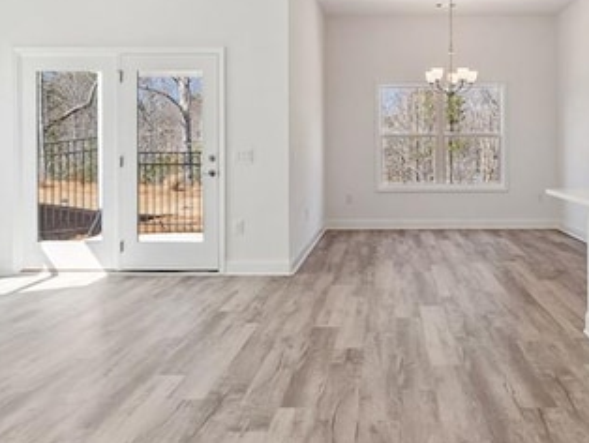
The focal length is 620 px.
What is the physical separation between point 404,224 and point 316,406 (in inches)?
243

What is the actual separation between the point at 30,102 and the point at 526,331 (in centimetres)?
475

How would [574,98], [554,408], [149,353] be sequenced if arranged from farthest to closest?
[574,98] > [149,353] > [554,408]

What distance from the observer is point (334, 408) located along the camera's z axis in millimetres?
2898

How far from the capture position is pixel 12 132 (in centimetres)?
594

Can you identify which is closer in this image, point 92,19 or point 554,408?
point 554,408

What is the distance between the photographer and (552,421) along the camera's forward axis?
105 inches

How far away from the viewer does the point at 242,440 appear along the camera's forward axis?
8.63ft

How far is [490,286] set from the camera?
17.0 feet

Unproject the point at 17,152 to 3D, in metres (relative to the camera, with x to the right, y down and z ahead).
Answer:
(-2.55, -0.66, 5.95)

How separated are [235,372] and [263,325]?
839mm

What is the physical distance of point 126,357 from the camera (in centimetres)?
369

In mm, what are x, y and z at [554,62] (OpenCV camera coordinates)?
(3719, -2262, 8418)

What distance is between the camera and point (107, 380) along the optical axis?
3.36m

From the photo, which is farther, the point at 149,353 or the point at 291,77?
the point at 291,77

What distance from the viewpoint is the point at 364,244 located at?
7.53 m

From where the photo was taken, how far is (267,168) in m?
5.67

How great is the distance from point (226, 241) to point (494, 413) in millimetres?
3432

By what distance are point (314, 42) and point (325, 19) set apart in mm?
1456

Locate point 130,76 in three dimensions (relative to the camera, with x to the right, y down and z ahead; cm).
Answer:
(-150, -135, 575)

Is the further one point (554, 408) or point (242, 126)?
point (242, 126)

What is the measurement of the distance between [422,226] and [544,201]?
1765 mm

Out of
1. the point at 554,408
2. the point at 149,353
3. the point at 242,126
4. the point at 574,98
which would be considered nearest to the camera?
the point at 554,408
